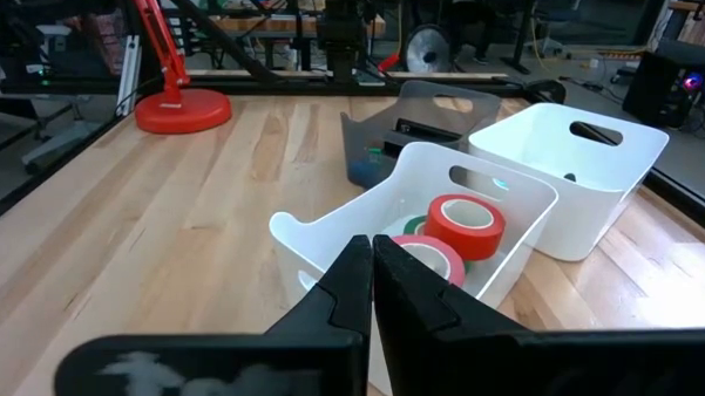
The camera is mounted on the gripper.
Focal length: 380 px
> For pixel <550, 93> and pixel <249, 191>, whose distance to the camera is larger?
Pixel <550, 93>.
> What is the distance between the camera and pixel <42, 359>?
Approximately 24.7 centimeters.
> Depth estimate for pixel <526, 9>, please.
Approximately 375.0 centimeters.
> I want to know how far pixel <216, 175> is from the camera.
Approximately 46.2 centimeters.
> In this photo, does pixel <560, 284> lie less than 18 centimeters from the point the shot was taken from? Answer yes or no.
No.
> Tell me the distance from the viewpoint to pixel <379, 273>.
Approximately 9.0 centimeters.
